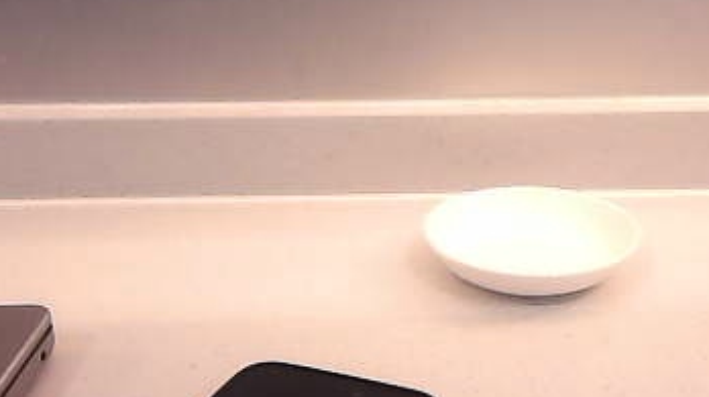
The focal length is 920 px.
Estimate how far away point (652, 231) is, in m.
0.486
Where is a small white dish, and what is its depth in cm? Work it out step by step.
Position in the image: (510, 239)
Edge pixels: (423, 234), (635, 248)
Apparent size = sqrt((635 - 423)^2 + (248 - 234)^2) = 212 px
Real size: about 9.9 cm
Depth = focal length * real size / apparent size = 920 * 9.9 / 212 = 43.0 cm
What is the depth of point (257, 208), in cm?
51.4
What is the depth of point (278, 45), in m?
0.513
